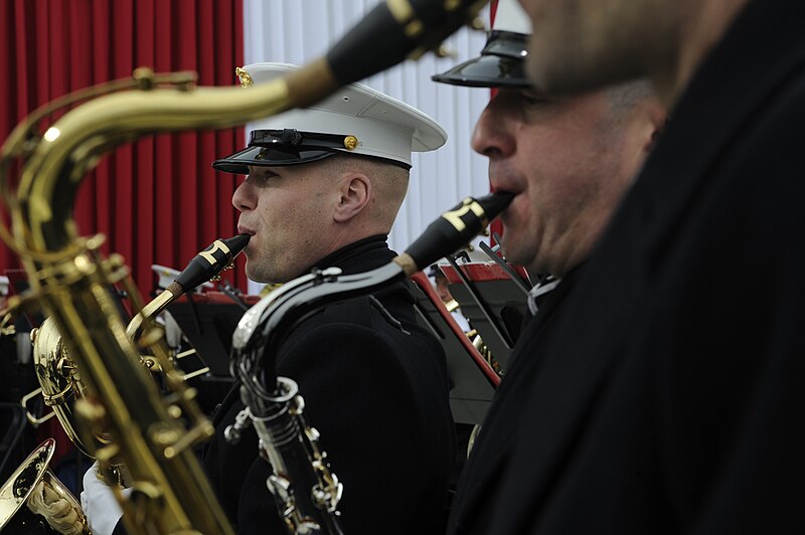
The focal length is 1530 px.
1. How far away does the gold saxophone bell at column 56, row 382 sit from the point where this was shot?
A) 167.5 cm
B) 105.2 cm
A
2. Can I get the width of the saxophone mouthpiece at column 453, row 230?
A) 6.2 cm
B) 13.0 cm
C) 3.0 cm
C
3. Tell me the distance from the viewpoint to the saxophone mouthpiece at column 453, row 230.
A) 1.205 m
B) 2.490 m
A
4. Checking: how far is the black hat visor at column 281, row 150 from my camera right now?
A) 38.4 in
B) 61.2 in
B
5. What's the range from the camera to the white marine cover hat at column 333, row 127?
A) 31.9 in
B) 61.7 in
B
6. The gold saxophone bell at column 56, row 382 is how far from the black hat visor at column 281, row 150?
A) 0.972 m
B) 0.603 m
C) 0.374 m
C
